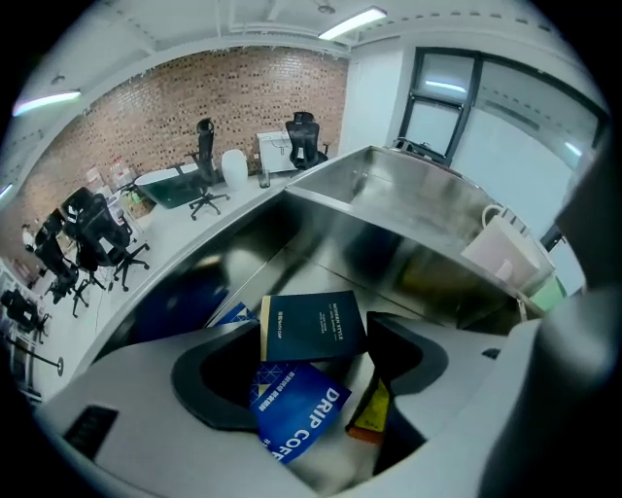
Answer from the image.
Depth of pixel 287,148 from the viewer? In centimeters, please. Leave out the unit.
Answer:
219.5
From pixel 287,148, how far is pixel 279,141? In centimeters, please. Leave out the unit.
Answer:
17.5
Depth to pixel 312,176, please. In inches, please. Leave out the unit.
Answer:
6.6
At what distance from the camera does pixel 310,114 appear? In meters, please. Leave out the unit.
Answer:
1.528
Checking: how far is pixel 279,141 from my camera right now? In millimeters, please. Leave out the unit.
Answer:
2075
